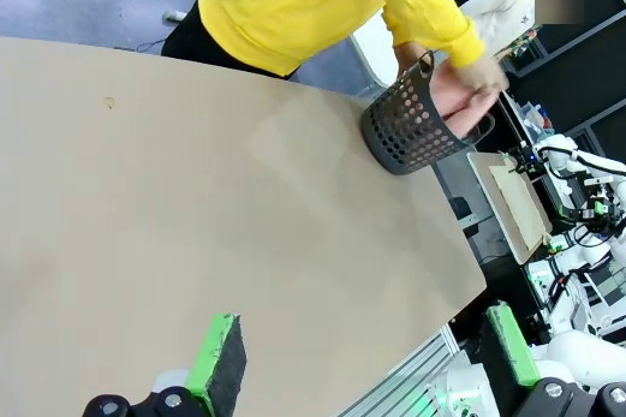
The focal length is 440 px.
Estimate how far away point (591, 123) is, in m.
3.99
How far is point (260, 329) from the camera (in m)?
0.54
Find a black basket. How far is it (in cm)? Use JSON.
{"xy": [405, 132], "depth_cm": 95.4}
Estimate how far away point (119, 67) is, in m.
0.53
